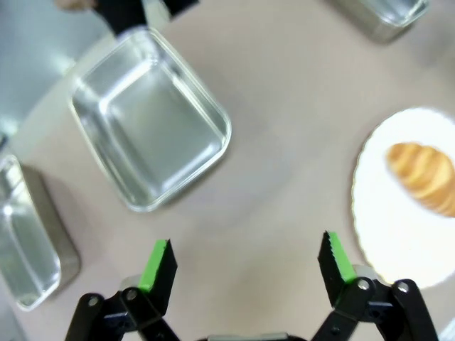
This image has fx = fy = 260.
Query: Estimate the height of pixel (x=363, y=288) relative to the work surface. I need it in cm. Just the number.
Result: 18.7
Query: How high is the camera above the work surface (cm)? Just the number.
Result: 28.2
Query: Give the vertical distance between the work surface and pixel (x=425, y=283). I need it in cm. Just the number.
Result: 1.5
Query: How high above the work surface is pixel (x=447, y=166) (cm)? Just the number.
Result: 4.8
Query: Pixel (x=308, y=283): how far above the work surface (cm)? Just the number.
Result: 0.0
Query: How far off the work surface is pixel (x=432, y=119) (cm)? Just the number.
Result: 1.6
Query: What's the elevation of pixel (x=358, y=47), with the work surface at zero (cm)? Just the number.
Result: 0.0
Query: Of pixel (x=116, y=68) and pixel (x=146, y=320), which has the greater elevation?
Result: pixel (x=146, y=320)
